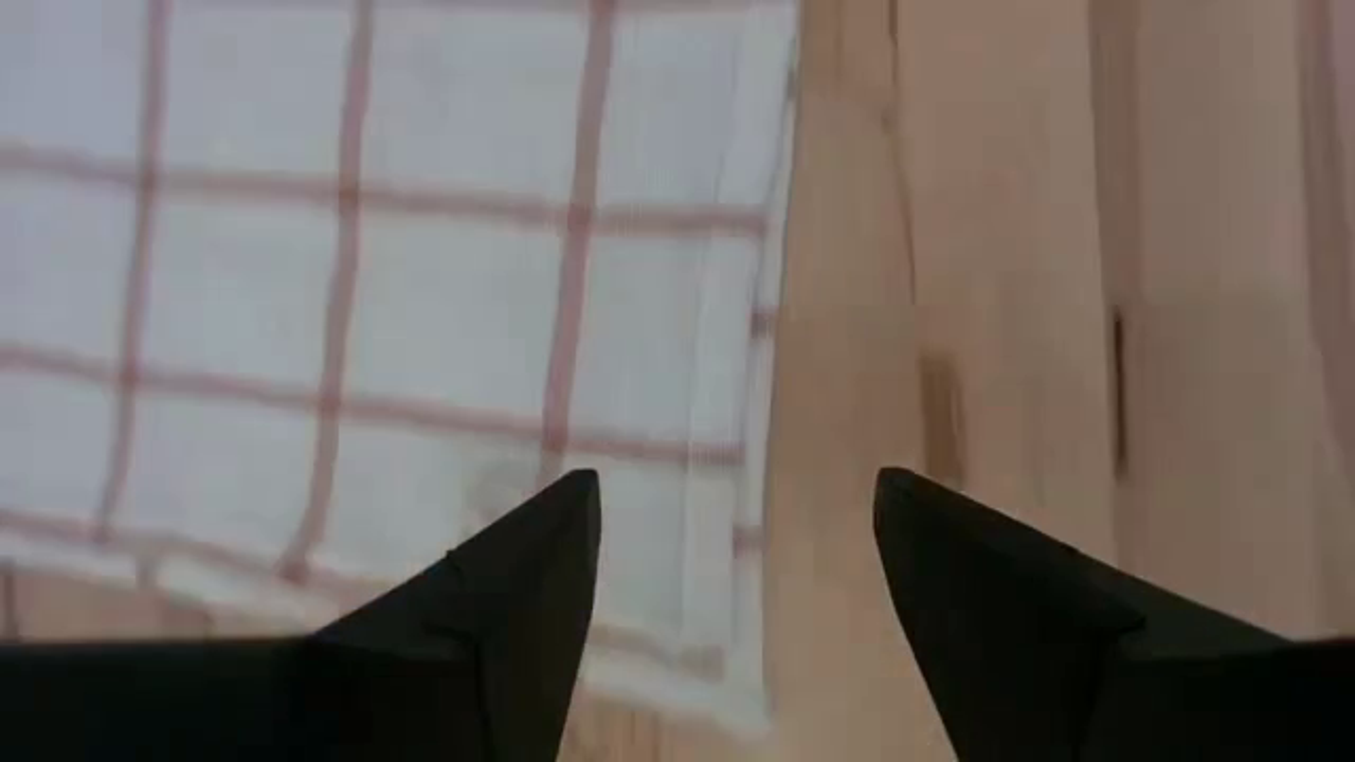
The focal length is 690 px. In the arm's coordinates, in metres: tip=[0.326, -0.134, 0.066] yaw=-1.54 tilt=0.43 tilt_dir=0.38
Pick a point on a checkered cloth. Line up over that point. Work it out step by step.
Checkered cloth: at (392, 221)
Going straight down, the gripper lands at: (765, 476)
Offset right in the picture ≈ -0.104 m
Offset up in the picture ≈ 0.071 m
Picture right, in the arm's axes = (cos(yaw), sin(yaw)) = (cos(-1.54), sin(-1.54)) = (0.031, -1.000)
Picture up, in the arm's axes = (-sin(yaw), cos(yaw)) = (1.000, 0.031)
Move = offset right × picture right + offset up × picture up = -0.104 × (0.031, -1.000) + 0.071 × (1.000, 0.031) = (0.068, 0.106) m
Goal = tip + move = (0.326, -0.134) + (0.068, 0.106) = (0.394, -0.028) m
Length of the move = √(0.068² + 0.106²) = 0.126 m
Already lined up (within 0.02 m)? 0.126 ≥ 0.02, so no
